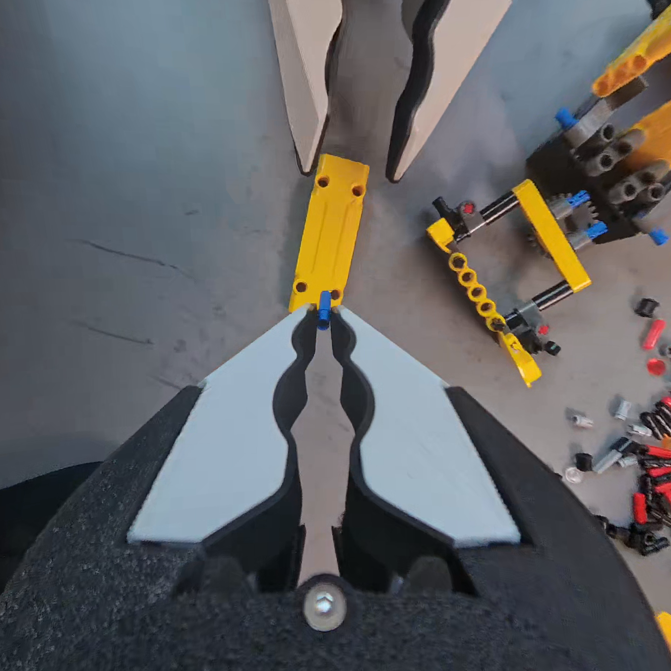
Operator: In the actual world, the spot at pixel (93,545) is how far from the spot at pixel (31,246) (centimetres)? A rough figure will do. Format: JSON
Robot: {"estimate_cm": 17}
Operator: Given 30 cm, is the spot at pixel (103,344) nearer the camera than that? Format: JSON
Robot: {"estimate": true}
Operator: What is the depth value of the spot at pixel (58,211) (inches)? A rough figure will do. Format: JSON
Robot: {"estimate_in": 7}
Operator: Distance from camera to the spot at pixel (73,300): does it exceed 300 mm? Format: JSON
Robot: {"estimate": false}
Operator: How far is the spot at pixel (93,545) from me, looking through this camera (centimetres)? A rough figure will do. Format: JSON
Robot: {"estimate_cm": 6}
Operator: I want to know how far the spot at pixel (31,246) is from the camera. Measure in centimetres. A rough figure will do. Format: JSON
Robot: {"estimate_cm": 18}
